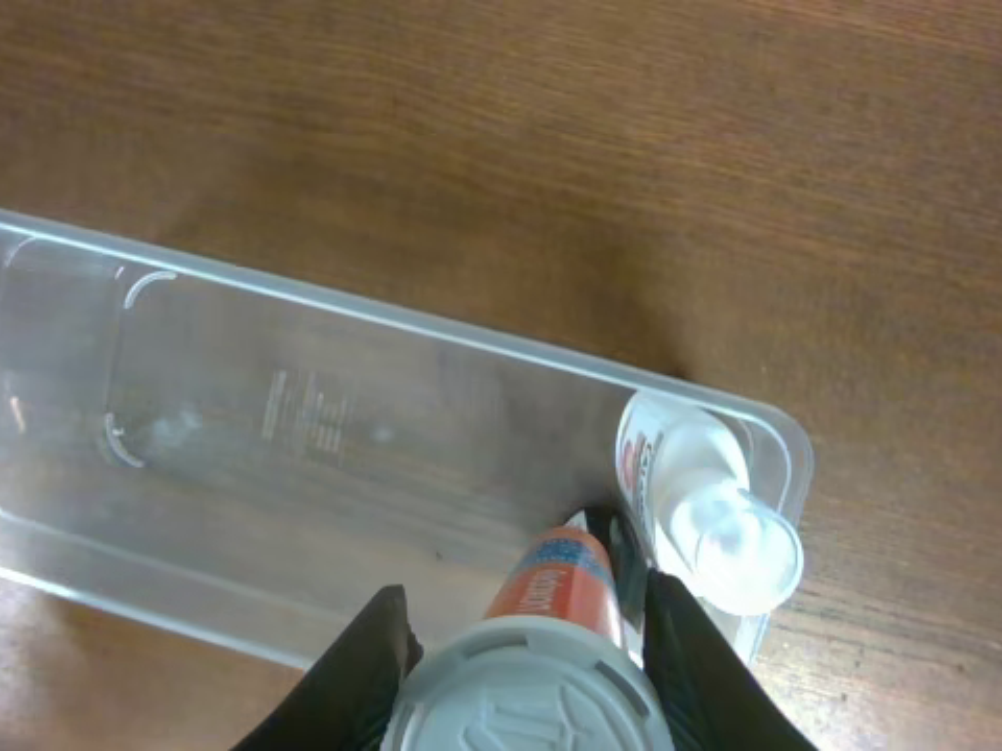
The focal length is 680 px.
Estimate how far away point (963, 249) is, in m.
0.30
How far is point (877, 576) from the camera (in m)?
0.32
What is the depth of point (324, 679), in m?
0.07
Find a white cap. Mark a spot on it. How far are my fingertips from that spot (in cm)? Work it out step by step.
Where the fingertips would meet: at (495, 621), depth ≈ 9.5 cm
White cap: at (533, 687), depth ≈ 7.3 cm
Ahead = object depth - fingertip depth = 7.3 - 9.5 = -2.2 cm
Right of the fingertips ≈ 0.4 cm
Down from the fingertips ≈ -0.1 cm
Straight-line distance = √(ahead² + right² + down²) = √((-2.2)² + 0.4² + (-0.1)²) = 2.2 cm
